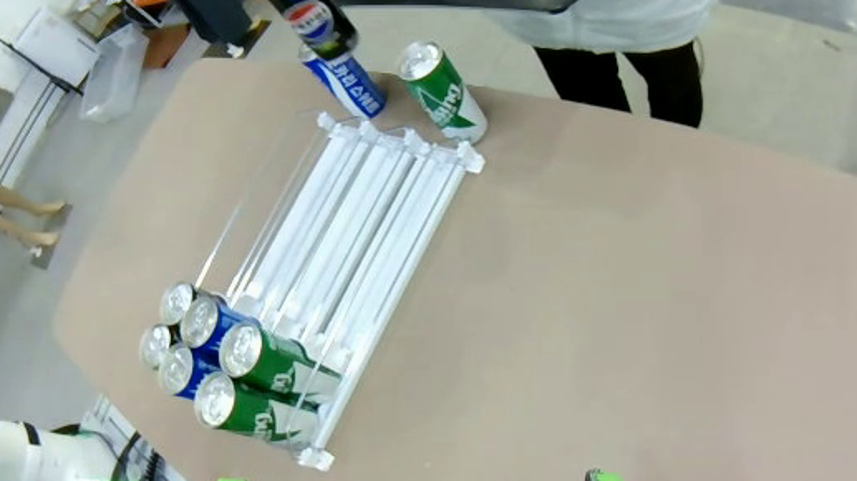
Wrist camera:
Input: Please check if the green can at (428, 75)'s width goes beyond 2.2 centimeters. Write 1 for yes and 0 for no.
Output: 1
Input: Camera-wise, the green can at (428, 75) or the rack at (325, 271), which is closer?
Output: the green can
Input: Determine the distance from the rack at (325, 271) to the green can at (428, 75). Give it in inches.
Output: 10.1 inches
